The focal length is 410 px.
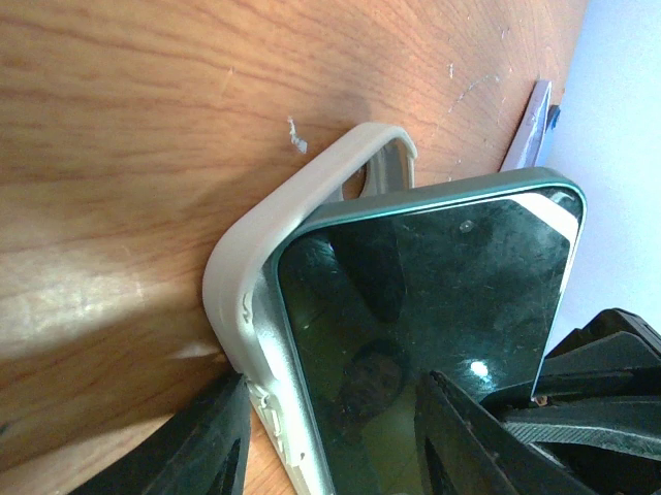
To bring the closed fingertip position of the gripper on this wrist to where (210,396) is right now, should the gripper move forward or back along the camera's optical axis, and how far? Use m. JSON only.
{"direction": "back", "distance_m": 0.018}

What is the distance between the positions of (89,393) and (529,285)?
0.314 ft

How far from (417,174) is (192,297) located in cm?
11.6

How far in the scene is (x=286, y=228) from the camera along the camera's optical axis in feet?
0.257

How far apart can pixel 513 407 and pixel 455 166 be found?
0.127 m

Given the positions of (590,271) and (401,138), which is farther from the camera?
(590,271)

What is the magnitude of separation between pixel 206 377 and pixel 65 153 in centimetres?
5.4

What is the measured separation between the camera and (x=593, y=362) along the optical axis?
148 mm

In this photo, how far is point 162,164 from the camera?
65 mm

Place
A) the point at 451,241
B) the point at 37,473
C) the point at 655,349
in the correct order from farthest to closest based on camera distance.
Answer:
1. the point at 655,349
2. the point at 451,241
3. the point at 37,473

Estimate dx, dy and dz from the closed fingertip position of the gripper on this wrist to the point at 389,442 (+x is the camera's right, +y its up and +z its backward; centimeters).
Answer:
(1.7, -2.3, -2.4)

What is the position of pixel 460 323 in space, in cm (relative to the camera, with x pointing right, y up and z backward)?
(3.4, -1.9, -10.2)

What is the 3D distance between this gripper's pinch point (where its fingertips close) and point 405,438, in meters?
0.041

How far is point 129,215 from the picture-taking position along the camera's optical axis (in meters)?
0.062

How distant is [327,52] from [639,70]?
0.709 metres

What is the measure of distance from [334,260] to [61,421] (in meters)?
0.053

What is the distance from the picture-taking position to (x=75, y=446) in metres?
0.065

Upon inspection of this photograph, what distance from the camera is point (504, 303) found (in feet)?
0.332

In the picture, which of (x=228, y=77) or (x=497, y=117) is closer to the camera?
(x=228, y=77)

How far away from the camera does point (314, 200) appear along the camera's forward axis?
8.4 cm

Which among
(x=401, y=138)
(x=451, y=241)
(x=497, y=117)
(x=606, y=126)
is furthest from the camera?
(x=606, y=126)

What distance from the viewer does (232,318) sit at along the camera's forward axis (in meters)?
0.076

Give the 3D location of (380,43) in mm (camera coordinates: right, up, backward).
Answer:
(15, 58, -113)

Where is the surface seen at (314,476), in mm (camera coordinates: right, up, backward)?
(-4, -68, -120)

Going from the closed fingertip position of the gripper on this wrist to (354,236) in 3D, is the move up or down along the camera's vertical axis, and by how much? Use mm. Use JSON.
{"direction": "up", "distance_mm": 37}

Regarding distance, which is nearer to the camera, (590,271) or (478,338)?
(478,338)

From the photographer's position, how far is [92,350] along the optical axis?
0.063 metres
